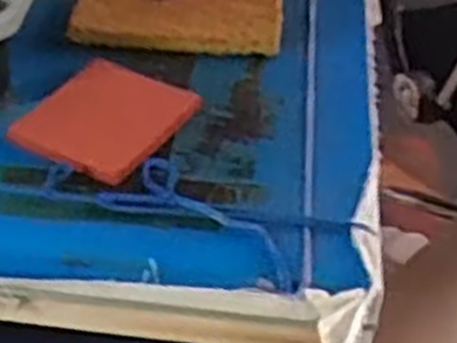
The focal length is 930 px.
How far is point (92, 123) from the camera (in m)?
0.525
